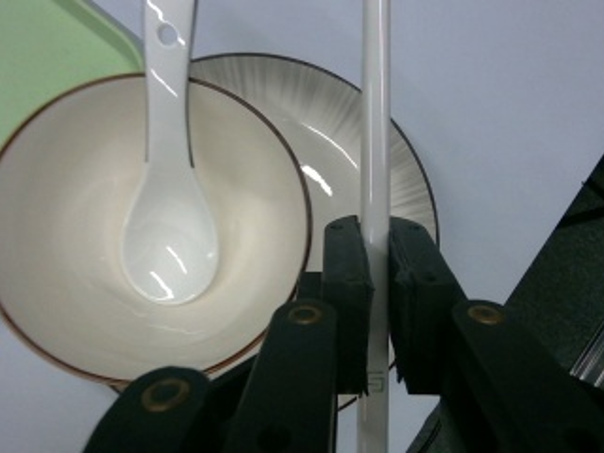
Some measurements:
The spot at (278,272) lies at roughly eighteen centimetres from the camera.
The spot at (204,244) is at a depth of nineteen centimetres.
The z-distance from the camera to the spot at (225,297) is twenty centimetres.
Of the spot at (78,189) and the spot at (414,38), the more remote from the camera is the spot at (414,38).
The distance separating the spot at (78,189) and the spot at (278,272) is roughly nine centimetres.
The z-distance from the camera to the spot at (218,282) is twenty centimetres.
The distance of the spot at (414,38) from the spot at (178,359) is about twenty-one centimetres.
